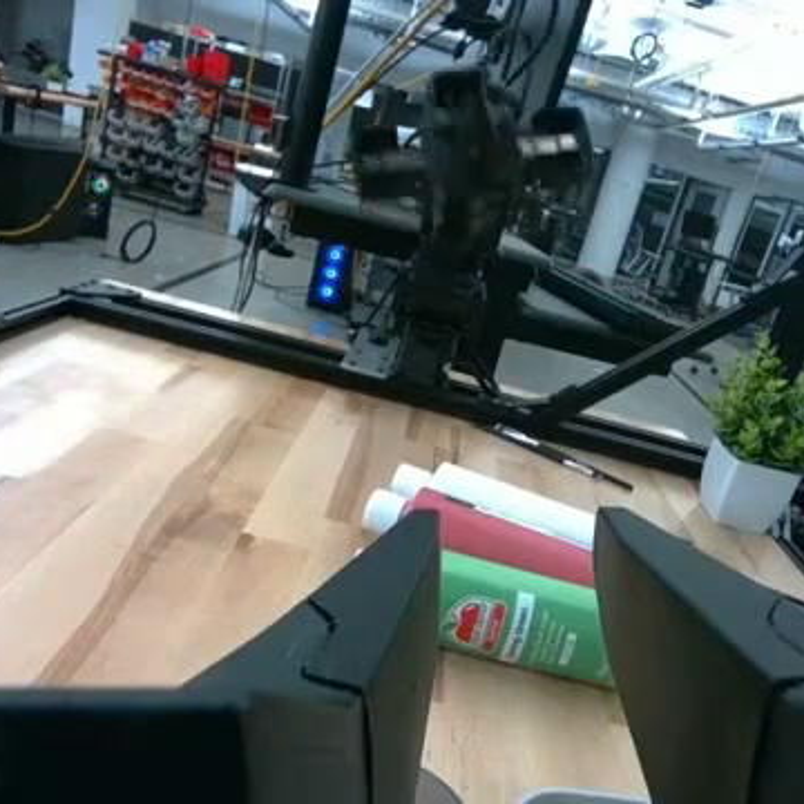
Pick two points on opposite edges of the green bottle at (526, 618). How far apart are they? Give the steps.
Actual size ≈ 4.8 cm
Edges: (514, 665), (538, 576)
Size in the image = √((538 − 514)² + (665 − 576)²) = 92 px
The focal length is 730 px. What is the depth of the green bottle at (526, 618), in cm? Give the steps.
Depth = focal length × actual size / size in the image = 730 × 4.8 / 92 = 38.1 cm
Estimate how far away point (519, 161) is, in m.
0.56
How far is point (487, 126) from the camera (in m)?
0.53
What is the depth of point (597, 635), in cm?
37.4
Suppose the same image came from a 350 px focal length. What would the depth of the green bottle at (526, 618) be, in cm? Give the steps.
Depth = focal length × actual size / size in the image = 350 × 4.8 / 92 = 18.3 cm
